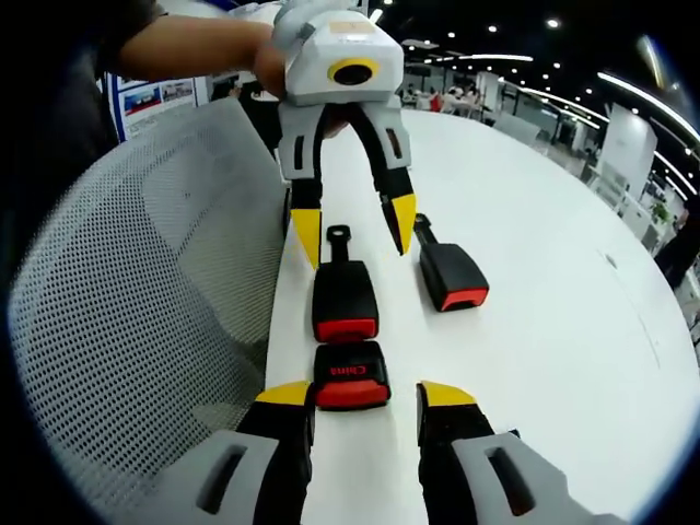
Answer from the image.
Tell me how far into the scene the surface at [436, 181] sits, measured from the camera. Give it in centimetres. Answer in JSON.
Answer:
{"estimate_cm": 41}
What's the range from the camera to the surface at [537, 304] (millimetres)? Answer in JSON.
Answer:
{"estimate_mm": 207}
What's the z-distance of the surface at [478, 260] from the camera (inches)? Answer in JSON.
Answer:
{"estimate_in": 10}
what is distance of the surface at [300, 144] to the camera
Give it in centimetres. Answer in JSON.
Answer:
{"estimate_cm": 15}
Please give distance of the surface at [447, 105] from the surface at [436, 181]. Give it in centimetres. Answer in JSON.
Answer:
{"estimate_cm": 550}
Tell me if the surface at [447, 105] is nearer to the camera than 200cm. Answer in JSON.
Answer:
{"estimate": false}
